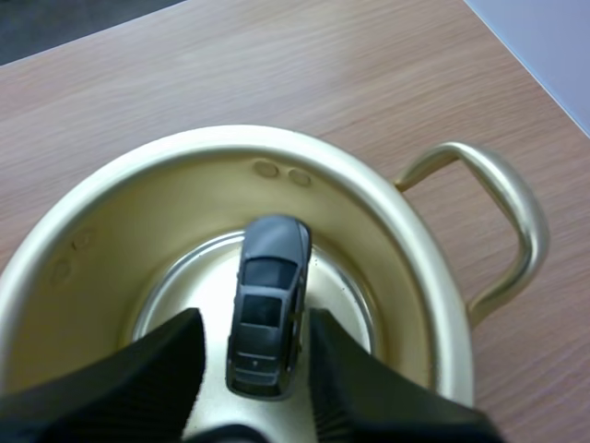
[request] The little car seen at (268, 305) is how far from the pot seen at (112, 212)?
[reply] 8.3 cm
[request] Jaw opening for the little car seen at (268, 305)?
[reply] 2.3 cm
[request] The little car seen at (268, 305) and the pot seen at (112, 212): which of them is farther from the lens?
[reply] the pot
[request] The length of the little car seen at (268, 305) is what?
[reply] 6.0 cm
